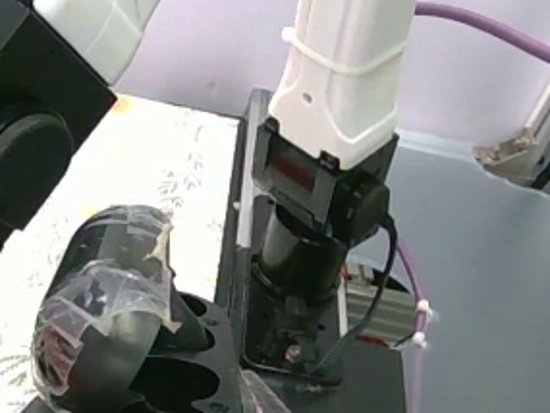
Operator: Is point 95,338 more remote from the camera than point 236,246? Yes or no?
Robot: no
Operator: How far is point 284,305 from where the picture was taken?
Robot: approx. 54.8 cm
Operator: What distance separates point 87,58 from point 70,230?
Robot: approx. 34.8 cm
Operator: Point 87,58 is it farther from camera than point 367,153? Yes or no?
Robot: no
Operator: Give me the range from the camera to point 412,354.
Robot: approx. 56.4 cm
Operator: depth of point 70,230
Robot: approx. 57.1 cm
